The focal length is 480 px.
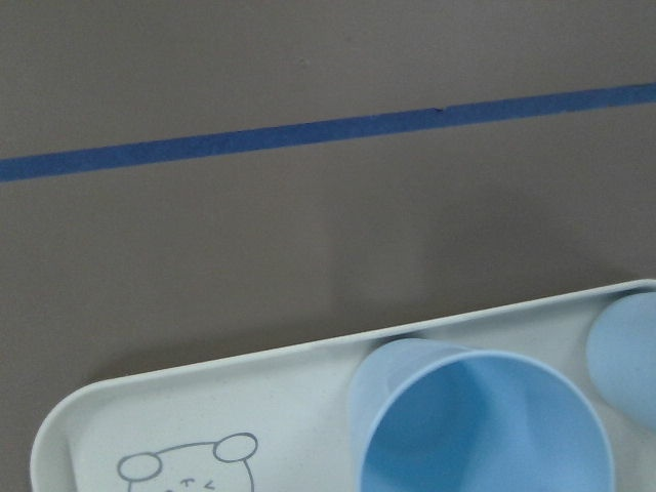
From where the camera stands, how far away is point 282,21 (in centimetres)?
21.9

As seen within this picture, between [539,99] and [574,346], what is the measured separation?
11.9 centimetres

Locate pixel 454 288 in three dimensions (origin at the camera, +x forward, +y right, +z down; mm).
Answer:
(223, 59, 19)

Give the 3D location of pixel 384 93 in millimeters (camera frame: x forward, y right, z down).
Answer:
(222, 26, -72)

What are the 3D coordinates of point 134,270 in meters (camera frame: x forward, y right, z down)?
(0.209, -0.085, 0.009)

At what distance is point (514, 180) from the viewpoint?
0.747 ft

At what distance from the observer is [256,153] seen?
0.707ft

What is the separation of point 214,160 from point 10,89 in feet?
0.302

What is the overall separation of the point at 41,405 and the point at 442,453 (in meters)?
0.175

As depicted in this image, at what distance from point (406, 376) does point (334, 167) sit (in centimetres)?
10.4

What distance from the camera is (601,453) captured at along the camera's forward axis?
0.469 ft

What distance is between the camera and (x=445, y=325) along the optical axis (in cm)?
22.0

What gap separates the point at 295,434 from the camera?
213 mm

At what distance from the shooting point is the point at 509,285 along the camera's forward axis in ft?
0.741

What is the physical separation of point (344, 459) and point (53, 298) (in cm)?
14.6

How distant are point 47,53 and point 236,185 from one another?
9.9 centimetres

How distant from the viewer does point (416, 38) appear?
225 mm

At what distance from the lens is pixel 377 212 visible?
22.0cm
